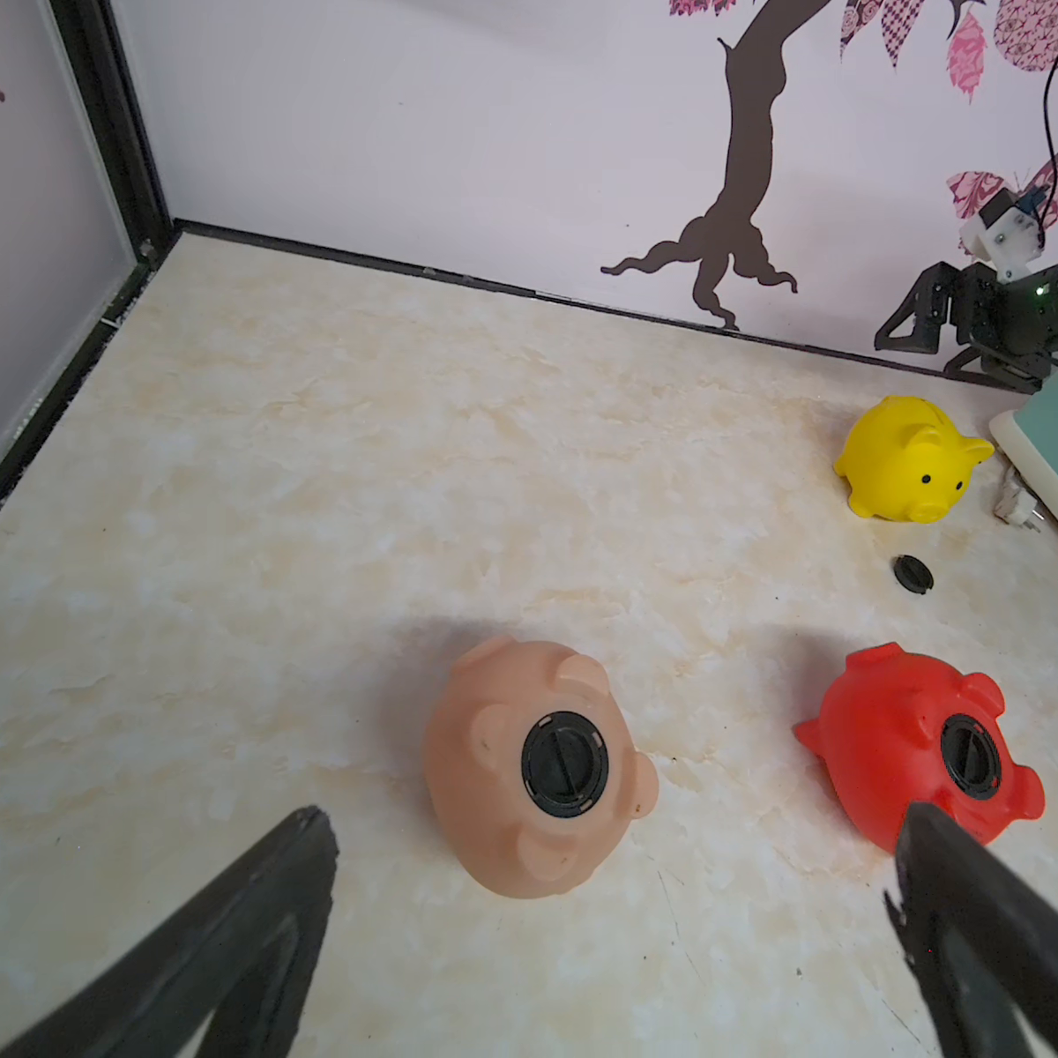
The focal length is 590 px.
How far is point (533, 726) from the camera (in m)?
0.28
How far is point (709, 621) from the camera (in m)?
0.47
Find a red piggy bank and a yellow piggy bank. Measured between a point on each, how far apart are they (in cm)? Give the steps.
Red piggy bank: at (905, 736), depth ≈ 33.9 cm
Yellow piggy bank: at (905, 460), depth ≈ 52.5 cm
Gap in the image plane ≈ 18.7 cm
Depth gap = 52.5 - 33.9 = 18.6 cm
Distance = sqrt(gap in the image plane^2 + depth gap^2) = sqrt(18.7^2 + 18.6^2) = 26.4 cm
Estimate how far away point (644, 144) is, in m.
0.61
